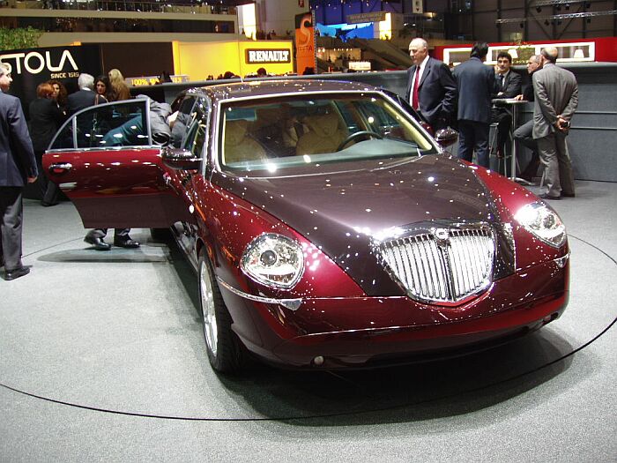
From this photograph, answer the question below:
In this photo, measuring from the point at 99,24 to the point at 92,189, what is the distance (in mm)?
29868

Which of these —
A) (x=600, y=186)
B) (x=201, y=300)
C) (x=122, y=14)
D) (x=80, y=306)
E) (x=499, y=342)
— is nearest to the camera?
(x=499, y=342)

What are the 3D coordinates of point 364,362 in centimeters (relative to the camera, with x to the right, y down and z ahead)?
(24, 56, 300)

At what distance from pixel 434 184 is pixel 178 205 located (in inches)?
79.0

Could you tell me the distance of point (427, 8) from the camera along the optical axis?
46.1m

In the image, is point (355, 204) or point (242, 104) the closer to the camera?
point (355, 204)

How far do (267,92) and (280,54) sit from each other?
28.0 meters

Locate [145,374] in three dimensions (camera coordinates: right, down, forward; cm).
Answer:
(-88, 77, 382)

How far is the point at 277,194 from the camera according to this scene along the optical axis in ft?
11.5

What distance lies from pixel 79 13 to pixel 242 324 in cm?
3312

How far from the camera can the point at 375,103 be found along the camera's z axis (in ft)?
15.1

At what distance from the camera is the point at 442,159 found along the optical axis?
414cm

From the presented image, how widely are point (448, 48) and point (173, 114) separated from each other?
1577cm

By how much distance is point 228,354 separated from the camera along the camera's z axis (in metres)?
3.54

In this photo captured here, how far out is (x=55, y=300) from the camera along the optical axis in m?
5.34

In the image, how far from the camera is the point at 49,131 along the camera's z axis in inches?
384

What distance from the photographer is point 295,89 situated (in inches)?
178

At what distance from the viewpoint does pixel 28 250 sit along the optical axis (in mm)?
7055

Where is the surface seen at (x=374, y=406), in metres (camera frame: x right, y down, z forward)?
(0.30, 0.81, 3.26)

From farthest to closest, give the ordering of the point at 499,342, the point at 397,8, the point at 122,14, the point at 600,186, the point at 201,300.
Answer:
1. the point at 397,8
2. the point at 122,14
3. the point at 600,186
4. the point at 201,300
5. the point at 499,342

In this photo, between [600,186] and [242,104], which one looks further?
[600,186]

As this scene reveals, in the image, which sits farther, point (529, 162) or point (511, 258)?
point (529, 162)

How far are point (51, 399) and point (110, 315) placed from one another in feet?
4.35
